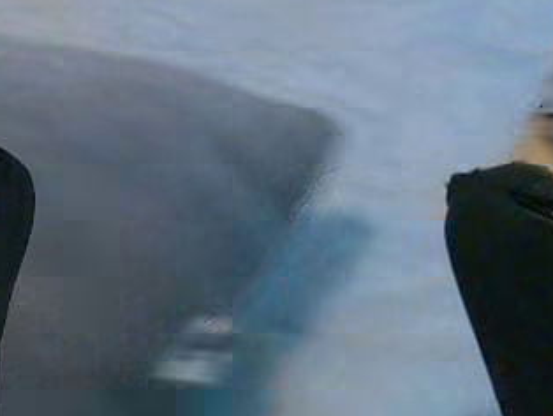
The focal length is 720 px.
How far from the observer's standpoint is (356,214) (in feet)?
1.120

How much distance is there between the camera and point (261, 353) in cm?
29.2

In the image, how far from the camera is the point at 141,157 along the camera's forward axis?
0.204 metres

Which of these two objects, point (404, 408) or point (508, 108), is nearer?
point (404, 408)

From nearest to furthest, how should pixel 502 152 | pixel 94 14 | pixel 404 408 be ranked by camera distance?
pixel 404 408 → pixel 502 152 → pixel 94 14

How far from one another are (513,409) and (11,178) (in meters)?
0.068

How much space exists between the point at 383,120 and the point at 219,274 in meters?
0.196

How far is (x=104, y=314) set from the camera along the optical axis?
0.171 metres

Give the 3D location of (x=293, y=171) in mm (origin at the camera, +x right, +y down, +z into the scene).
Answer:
(5, -12, 236)

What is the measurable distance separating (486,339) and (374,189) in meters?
0.252

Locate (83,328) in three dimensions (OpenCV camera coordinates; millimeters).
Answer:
(-45, 29, 167)

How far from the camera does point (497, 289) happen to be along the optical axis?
9.4cm

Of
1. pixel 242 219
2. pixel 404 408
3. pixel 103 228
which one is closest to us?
pixel 103 228

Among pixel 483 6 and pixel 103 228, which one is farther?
pixel 483 6

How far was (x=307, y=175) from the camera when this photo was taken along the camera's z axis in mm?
239

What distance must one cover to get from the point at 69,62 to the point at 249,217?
0.249 feet

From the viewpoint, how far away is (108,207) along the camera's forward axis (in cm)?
18.7

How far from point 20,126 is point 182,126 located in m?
0.050

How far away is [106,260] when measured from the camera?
17.8cm

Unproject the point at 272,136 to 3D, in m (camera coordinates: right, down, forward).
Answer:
(-0.002, -0.023, 0.239)

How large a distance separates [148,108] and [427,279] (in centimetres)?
14.8

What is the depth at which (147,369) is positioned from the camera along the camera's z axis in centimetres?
17.5
